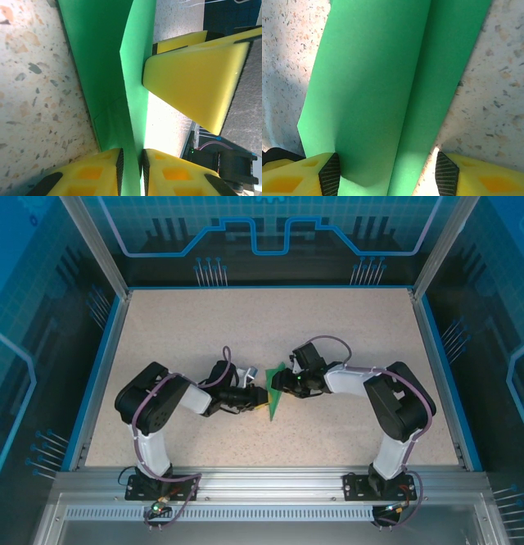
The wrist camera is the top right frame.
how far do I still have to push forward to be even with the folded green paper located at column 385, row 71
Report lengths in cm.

The remaining forward travel before the fingers are even with the folded green paper located at column 385, row 71 is 0.8cm.

